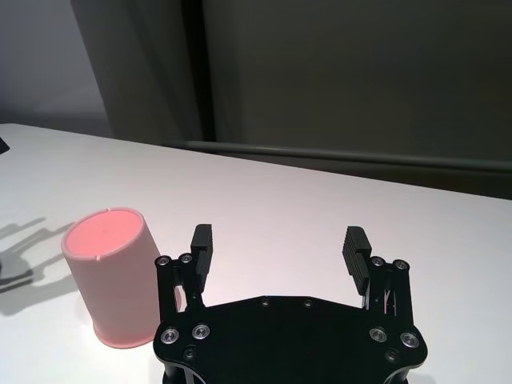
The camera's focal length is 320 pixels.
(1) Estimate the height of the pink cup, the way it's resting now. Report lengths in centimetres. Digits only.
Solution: 9
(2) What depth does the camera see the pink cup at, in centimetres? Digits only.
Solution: 18
